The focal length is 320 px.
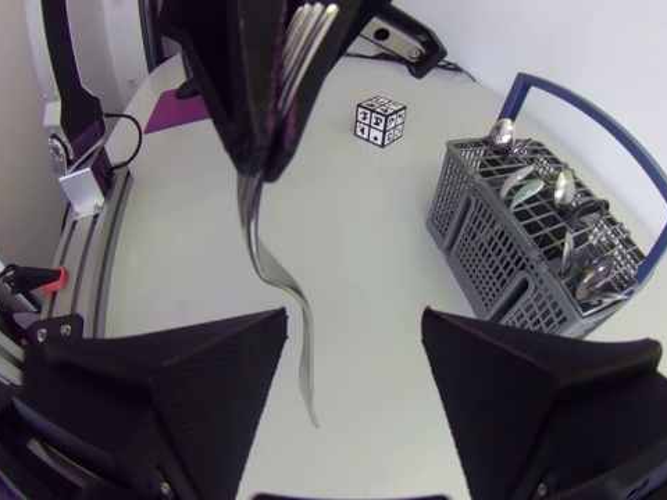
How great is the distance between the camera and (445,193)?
0.313 meters

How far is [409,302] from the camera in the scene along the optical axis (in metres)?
0.310

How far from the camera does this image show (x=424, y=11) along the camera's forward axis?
2.872 feet

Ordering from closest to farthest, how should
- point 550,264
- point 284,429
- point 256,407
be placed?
1. point 256,407
2. point 550,264
3. point 284,429

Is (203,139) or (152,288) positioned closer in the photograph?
(152,288)

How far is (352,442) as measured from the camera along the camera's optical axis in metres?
0.222

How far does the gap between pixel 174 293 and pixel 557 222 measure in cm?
37.4

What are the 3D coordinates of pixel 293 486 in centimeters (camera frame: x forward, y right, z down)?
(19.6, -3.5, 18.6)

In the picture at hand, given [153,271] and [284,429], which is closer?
[284,429]

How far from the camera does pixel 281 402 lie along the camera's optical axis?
243 mm

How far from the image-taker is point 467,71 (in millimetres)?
809

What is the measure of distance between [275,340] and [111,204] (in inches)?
14.73

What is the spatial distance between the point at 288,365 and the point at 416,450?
0.132 metres

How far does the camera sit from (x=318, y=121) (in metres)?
0.546

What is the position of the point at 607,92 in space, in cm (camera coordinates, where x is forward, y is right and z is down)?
(40.5, 56.4, -32.3)

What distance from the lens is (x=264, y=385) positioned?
102 millimetres

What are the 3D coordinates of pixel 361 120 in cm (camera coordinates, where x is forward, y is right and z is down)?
(48.4, 4.4, -21.2)

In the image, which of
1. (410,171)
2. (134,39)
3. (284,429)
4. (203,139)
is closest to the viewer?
(284,429)

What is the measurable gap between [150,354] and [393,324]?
26.0 cm

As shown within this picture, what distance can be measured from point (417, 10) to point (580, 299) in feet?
3.957

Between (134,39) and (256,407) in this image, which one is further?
(134,39)

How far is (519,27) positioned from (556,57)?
0.486 feet

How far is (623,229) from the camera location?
0.212m
